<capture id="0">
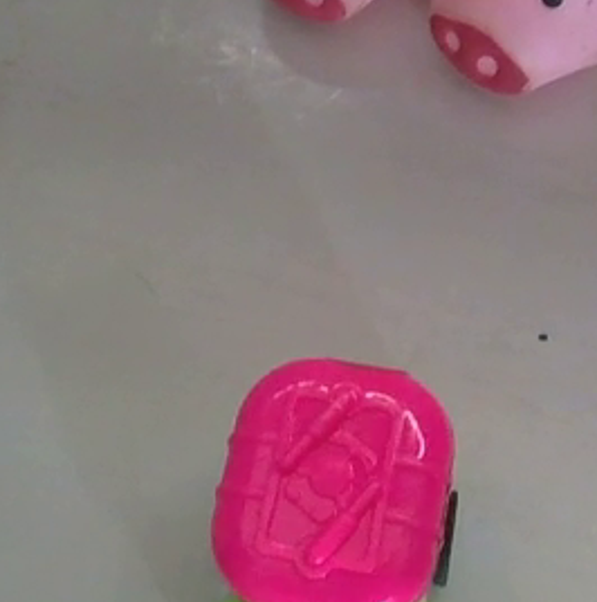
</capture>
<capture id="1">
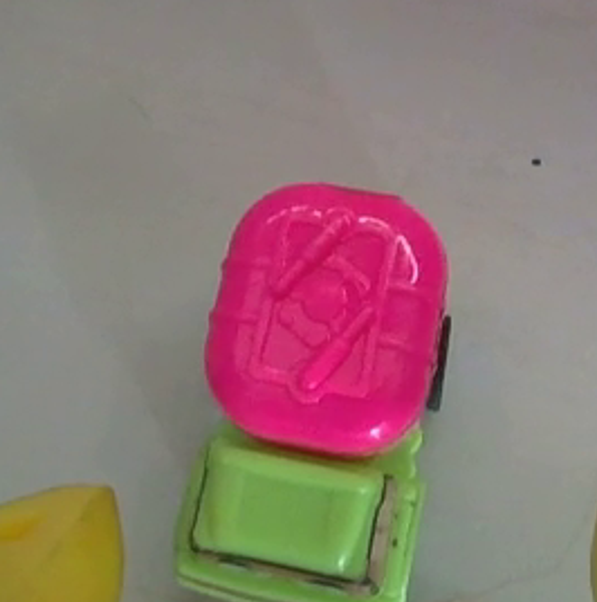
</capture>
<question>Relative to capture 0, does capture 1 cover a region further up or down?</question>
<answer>Down.</answer>
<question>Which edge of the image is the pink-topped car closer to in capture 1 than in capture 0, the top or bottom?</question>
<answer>Top.</answer>
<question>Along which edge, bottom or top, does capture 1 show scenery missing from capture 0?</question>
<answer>Bottom.</answer>
